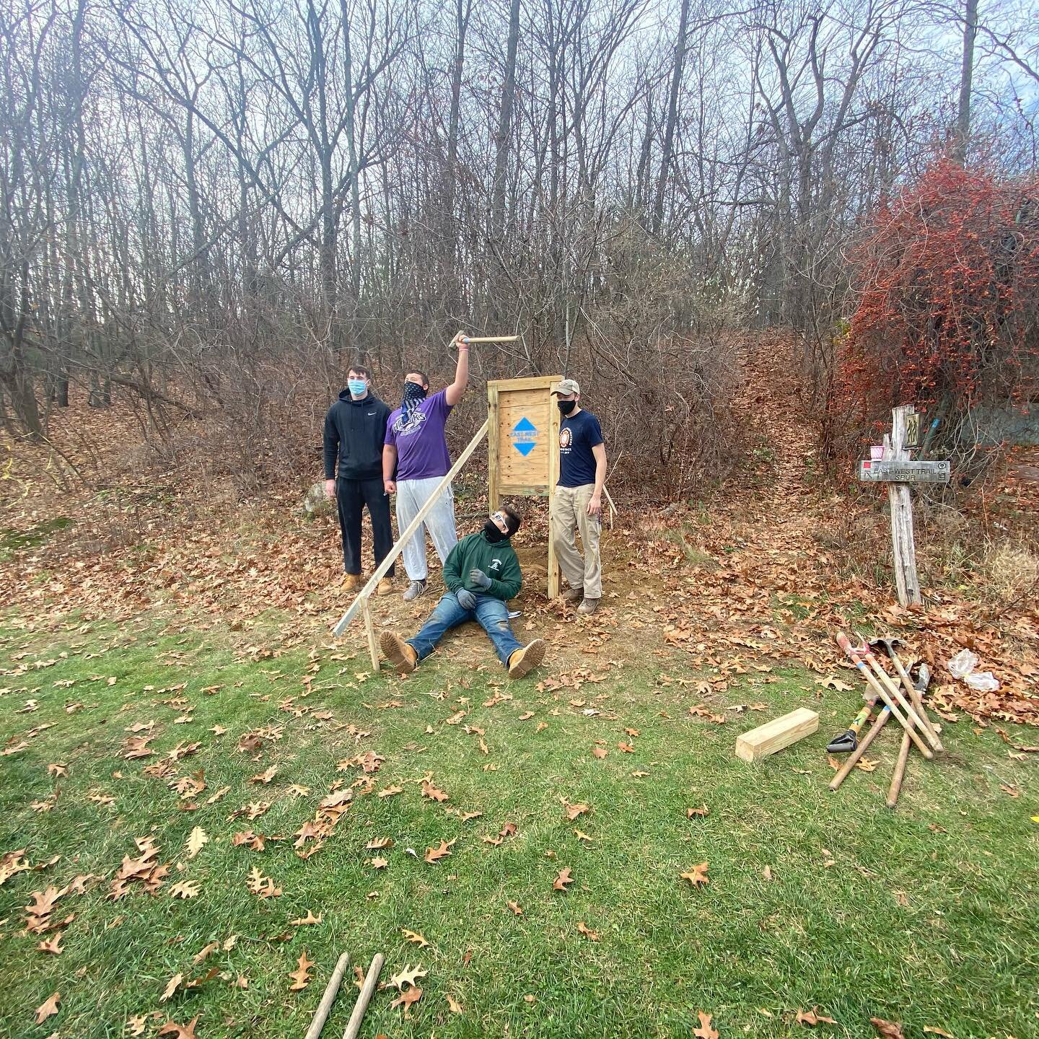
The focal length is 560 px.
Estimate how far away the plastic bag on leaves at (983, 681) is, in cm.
411.7
